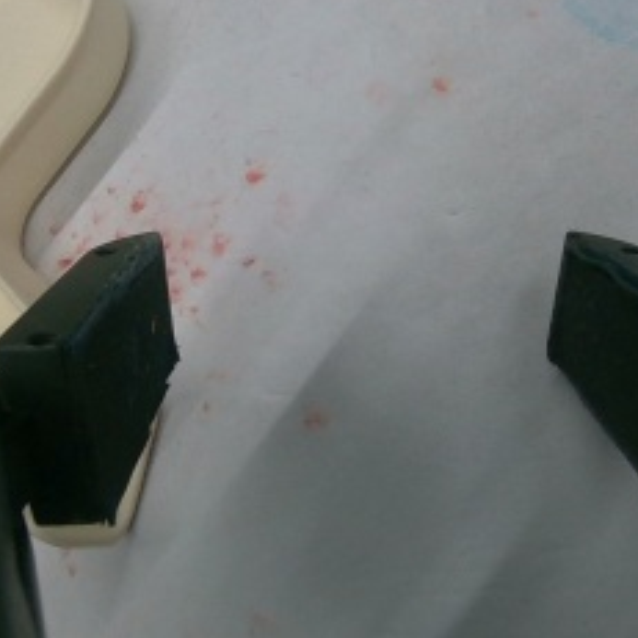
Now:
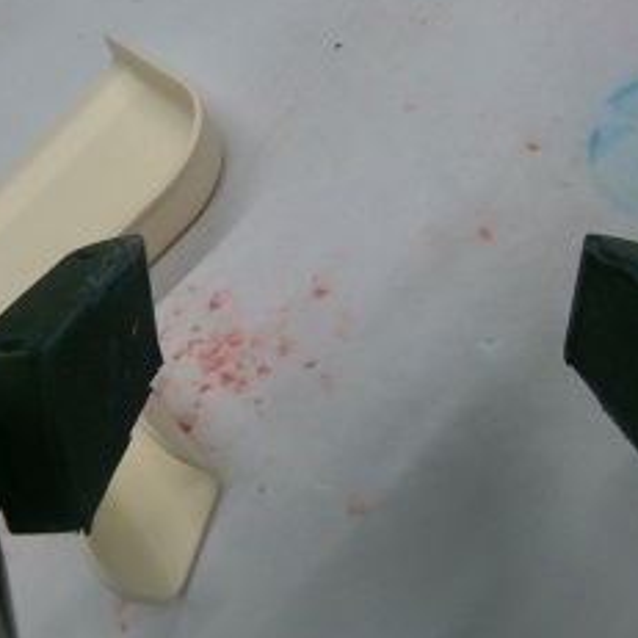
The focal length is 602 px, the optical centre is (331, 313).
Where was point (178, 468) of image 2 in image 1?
hidden
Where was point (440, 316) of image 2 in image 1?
[393, 189]
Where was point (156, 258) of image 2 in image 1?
[65, 162]
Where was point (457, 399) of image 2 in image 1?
[418, 283]
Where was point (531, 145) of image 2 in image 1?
out of view
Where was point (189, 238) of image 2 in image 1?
[102, 133]
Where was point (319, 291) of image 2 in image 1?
[253, 176]
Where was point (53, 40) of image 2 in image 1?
out of view
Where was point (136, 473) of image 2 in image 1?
hidden
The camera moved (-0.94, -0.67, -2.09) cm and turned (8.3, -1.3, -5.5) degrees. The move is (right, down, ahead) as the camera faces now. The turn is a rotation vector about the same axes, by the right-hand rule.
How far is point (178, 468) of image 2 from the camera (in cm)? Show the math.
In image 1: hidden, so can't triangulate
Estimated depth ≈ 15.2 cm
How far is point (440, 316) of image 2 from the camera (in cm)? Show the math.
In image 1: (393, 189)
Lens distortion: small
With the camera's turn undone = (393, 189) rotated by (-8.3, 1.3, 5.5) degrees = (413, 285)
Parallax in y = 285 - 316 = -31 px
Pixels from centre = 285 - 313 = -28 px
Depth = (focal length * move down - pixels from centre * move ahead) / parallax = (602 * (-0.67) - (-28) * (-2.09)) / (-31) = (-403.34 - 58.52) / (-31) = -461.86 / (-31) = 14.9 cm
